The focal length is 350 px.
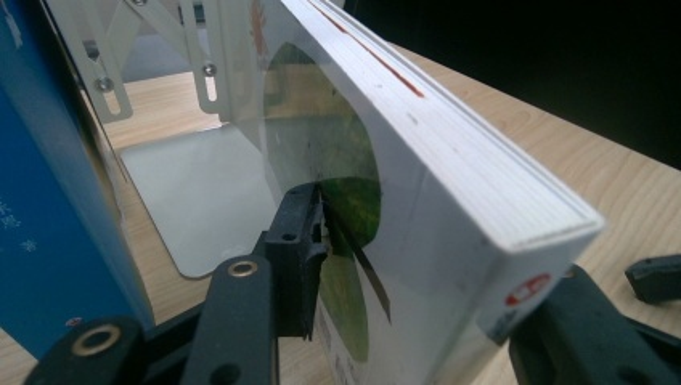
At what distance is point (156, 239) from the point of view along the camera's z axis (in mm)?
193

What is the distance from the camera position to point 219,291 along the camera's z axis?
6.4cm

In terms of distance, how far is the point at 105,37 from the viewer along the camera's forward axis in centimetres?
21.0

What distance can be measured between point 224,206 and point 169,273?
5.2cm

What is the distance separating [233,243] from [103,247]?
0.091m

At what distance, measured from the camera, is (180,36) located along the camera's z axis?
23.5cm

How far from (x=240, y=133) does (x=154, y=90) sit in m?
0.118

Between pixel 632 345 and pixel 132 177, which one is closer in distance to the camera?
pixel 632 345

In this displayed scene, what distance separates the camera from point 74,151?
11.4 centimetres

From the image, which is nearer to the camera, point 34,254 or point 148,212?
point 34,254

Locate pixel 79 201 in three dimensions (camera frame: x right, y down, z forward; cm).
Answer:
(-7.1, 0.2, 9.4)

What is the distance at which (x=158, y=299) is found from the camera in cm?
16.6

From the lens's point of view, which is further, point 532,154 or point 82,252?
point 532,154

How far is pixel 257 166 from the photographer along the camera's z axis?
0.805ft

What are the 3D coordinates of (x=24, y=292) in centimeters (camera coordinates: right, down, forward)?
(-8.5, 2.7, 9.3)

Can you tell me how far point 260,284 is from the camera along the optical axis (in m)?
0.066

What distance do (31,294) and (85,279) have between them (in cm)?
1.2
